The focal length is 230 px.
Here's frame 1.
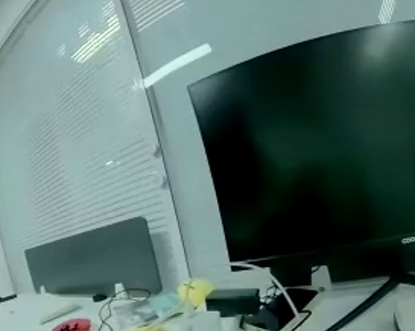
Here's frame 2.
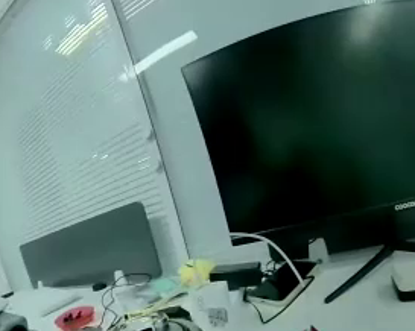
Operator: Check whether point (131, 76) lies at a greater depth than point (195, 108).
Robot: yes
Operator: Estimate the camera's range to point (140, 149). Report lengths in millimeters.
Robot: 665 millimetres
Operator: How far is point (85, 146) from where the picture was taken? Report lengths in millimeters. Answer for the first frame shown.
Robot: 770 millimetres
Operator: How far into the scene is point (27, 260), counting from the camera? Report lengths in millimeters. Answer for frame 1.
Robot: 821 millimetres
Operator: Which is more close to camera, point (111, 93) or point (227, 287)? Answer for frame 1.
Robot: point (227, 287)
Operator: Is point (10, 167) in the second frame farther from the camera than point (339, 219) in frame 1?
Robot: yes
